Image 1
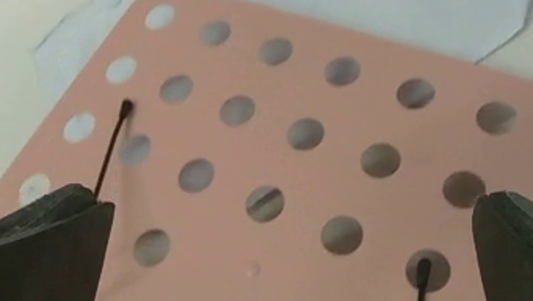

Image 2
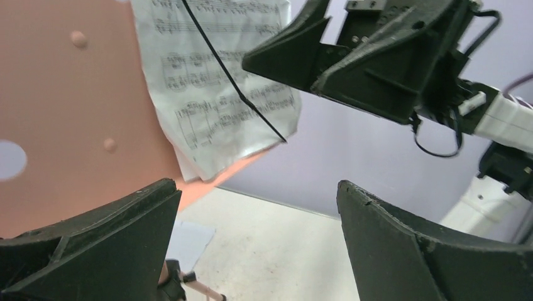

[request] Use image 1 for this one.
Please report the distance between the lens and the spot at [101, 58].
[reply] 419 millimeters
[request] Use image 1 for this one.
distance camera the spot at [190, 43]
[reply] 405 millimeters
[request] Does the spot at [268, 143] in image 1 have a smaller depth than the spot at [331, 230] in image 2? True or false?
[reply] true
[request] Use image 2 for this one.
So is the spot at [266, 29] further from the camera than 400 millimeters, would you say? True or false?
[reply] false
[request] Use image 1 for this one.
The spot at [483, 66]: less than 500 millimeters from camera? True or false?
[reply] true
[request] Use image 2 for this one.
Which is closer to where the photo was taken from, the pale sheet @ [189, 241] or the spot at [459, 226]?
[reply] the spot at [459, 226]
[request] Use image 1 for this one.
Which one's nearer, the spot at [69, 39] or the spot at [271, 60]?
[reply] the spot at [271, 60]
